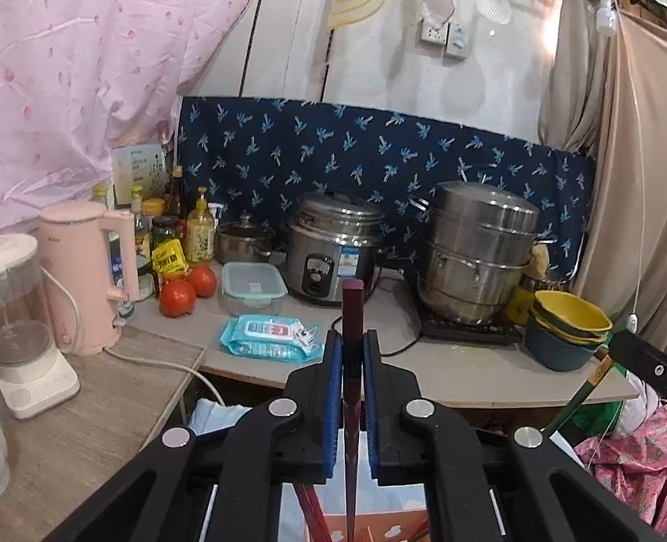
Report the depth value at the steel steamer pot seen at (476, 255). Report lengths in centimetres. About 73.8 cm.
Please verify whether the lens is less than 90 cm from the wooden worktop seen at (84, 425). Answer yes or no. Yes.
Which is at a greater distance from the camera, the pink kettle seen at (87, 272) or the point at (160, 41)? That would be the point at (160, 41).
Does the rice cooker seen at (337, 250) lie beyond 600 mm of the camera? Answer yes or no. Yes.
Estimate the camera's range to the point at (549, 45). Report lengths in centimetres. It's roughly 93.7 cm from the lens.
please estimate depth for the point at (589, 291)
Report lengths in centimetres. That's 99.3 cm.
